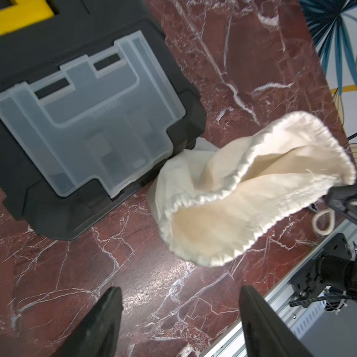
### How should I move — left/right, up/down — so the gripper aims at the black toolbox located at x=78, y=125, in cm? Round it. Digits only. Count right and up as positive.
-8, 5

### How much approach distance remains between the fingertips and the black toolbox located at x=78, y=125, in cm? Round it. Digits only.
10

